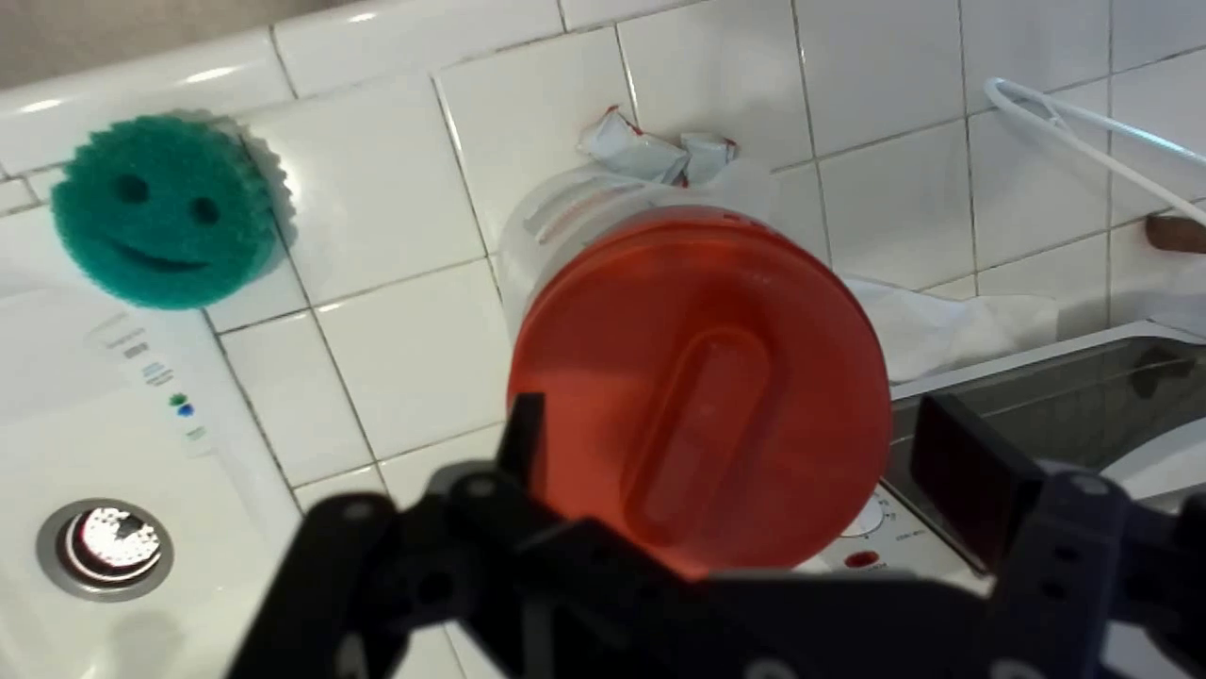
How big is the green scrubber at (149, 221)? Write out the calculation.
True size ~ 9.8 cm
Edge pixels: (81, 269), (246, 156)
Size in pixels = sqrt((246 - 81)**2 + (269 - 156)**2) = 200 px
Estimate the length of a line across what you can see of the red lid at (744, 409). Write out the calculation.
True size ~ 11.8 cm
Edge pixels: (533, 306), (879, 475)
Size in pixels = sqrt((879 - 533)**2 + (475 - 306)**2) = 385 px
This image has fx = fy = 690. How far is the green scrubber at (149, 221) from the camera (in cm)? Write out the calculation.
Distance = focal length * true size / size in pixels = 690 * 9.8 / 200 = 33.8 cm
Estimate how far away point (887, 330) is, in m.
0.488
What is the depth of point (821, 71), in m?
0.436
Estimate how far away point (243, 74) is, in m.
0.373
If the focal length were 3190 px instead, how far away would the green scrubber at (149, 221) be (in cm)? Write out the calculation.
Distance = focal length * true size / size in pixels = 3190 * 9.8 / 200 = 156.3 cm
